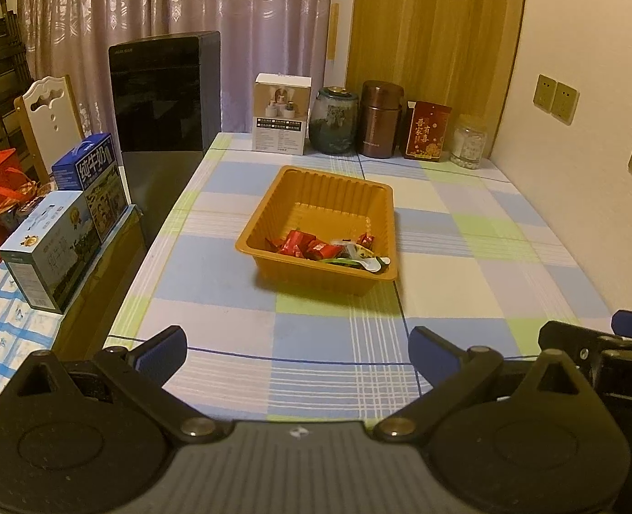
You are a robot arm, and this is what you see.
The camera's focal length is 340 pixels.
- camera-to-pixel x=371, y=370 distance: 38.8 centimeters
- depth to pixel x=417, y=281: 51.7 centimeters
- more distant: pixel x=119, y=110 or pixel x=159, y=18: pixel x=159, y=18
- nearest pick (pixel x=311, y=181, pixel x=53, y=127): pixel x=311, y=181
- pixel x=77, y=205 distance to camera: 73.2 centimeters
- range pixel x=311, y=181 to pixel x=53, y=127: 122.1 centimeters
